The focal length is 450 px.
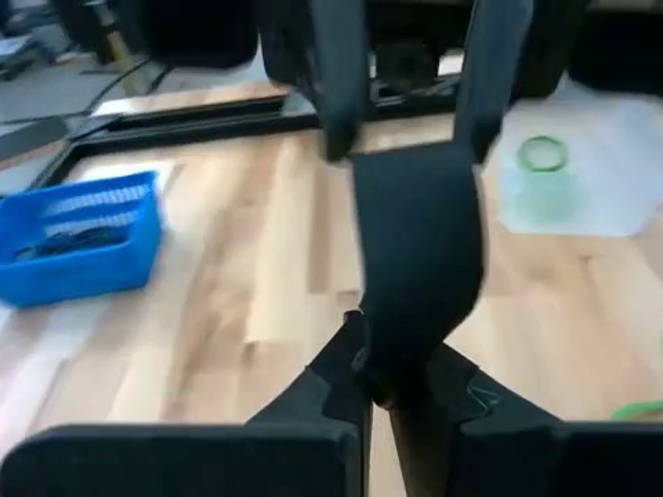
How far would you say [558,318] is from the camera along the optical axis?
1.019 ft

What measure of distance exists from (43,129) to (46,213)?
2.881 meters

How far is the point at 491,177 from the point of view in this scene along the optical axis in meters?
0.441

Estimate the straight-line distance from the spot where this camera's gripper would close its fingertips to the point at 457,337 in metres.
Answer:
0.220

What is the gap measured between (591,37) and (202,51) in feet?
0.424

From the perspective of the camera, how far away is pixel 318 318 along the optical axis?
1.120 ft

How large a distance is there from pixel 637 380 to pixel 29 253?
515mm

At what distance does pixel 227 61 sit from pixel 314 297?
9.00 inches

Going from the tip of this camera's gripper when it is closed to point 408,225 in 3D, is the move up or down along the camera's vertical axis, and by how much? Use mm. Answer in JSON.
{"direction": "up", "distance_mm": 24}

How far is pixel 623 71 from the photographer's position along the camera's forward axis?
0.480ft

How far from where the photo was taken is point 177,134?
57.7 cm

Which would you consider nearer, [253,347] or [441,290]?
[441,290]

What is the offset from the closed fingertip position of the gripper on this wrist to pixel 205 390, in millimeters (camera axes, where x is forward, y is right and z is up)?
(199, -99, -78)

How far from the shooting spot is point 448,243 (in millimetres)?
67

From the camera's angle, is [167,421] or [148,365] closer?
[167,421]

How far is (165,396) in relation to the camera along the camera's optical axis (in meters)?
0.308

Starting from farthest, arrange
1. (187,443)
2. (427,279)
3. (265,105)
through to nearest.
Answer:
(265,105) → (427,279) → (187,443)

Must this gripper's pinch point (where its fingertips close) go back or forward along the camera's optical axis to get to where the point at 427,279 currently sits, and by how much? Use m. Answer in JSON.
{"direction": "back", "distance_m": 0.042}

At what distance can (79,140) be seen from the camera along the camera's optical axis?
1.933ft

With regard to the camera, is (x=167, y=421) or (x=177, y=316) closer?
(x=167, y=421)

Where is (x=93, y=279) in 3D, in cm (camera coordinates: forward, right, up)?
(37.3, -19.8, -2.6)

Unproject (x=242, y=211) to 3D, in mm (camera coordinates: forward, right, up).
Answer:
(456, -90, 37)

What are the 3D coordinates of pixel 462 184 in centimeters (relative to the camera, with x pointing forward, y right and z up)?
(6.6, 1.9, 1.0)

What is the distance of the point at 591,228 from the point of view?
1.215ft

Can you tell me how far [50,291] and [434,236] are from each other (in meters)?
0.402

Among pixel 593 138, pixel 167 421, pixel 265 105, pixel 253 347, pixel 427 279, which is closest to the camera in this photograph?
pixel 427 279
